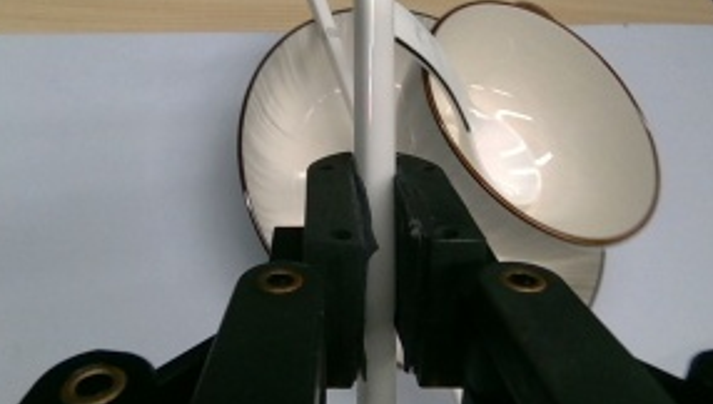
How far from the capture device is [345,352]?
8.3 centimetres

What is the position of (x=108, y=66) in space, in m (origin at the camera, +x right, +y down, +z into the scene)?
(-0.110, -0.060, 0.234)

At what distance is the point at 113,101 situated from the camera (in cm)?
22.9

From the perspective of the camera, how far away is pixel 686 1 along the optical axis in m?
0.494

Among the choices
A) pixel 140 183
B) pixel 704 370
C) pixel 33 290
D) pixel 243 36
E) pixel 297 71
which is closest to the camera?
pixel 704 370

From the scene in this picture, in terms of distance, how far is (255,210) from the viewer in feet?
0.660

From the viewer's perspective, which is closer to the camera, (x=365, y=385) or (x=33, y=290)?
(x=365, y=385)

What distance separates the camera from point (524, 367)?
0.204 feet

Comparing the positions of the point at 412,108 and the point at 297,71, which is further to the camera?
the point at 297,71

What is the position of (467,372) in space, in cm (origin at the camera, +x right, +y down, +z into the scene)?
(1.7, 2.6, 8.3)

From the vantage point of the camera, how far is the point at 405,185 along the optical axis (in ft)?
0.321

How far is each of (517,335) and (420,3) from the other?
0.318 meters

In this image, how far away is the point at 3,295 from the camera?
182mm

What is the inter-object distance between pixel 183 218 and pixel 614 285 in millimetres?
226

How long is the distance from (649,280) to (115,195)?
11.03 inches

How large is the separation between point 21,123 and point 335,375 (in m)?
0.190

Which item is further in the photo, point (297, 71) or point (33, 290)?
point (297, 71)

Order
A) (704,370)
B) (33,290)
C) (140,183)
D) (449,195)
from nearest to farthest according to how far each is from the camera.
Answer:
(704,370) < (449,195) < (33,290) < (140,183)

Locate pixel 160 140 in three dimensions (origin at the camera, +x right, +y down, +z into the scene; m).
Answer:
(-0.085, -0.026, 0.230)

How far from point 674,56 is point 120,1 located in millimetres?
384

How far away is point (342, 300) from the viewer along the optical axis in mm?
81

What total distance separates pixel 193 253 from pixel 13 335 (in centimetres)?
6.8

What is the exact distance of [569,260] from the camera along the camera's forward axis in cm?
25.7
